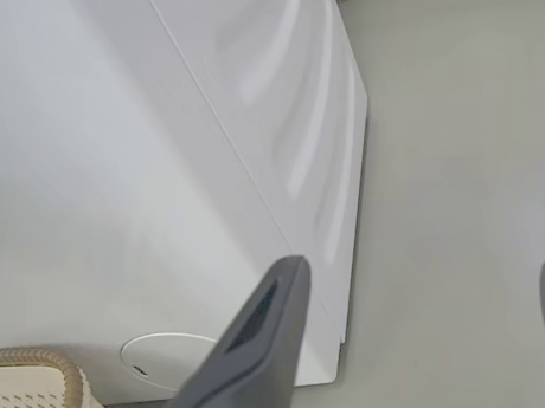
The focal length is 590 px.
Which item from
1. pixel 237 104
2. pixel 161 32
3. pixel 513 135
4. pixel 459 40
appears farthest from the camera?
pixel 459 40

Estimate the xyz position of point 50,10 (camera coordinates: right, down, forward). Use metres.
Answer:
(-0.091, -0.082, 0.271)

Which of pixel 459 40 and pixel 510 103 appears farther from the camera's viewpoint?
pixel 459 40

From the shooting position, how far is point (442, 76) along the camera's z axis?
0.757 meters

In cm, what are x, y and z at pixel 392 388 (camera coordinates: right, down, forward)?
(10.0, 15.3, 48.4)

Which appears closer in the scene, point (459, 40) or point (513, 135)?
point (513, 135)

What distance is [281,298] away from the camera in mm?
98

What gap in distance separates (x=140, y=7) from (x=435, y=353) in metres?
0.351

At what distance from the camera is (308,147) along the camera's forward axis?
1.674 ft

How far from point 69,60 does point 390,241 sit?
1.262 ft

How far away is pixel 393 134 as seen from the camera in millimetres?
711

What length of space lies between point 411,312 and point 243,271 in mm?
205

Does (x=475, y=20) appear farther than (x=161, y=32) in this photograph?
Yes

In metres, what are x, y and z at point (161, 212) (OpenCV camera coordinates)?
(-0.059, 0.004, 0.357)

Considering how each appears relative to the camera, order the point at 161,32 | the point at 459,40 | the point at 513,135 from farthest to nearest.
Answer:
the point at 459,40 → the point at 513,135 → the point at 161,32

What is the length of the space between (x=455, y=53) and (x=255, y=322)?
2.524 feet

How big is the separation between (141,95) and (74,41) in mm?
37

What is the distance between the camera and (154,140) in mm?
316

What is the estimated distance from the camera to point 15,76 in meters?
0.302

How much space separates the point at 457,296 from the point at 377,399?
115 mm

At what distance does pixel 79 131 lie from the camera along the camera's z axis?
321 millimetres

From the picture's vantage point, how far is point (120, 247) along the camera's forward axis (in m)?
0.388

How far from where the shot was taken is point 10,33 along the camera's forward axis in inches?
11.21
